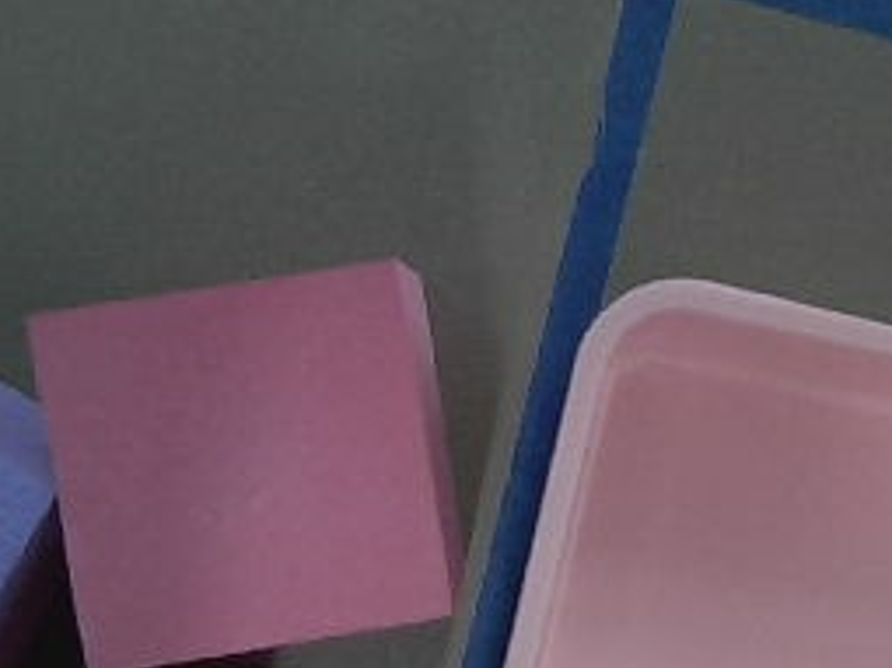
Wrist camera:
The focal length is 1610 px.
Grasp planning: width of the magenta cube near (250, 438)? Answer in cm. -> 5.9 centimetres
